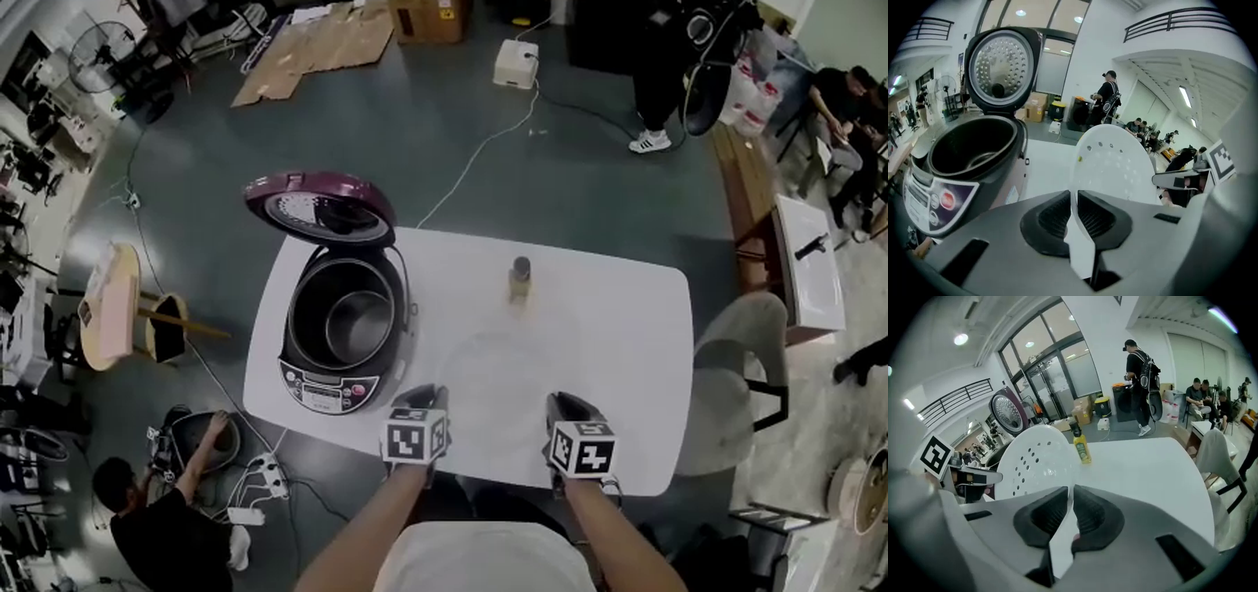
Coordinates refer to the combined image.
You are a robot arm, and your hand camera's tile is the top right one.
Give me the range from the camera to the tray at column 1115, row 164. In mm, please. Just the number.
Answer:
175
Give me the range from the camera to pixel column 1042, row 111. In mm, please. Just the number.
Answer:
2248
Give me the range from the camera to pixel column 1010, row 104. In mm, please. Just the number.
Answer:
228
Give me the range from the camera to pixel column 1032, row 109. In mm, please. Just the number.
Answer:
2016
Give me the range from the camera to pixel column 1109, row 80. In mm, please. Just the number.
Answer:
1264
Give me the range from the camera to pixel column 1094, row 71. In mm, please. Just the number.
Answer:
2059
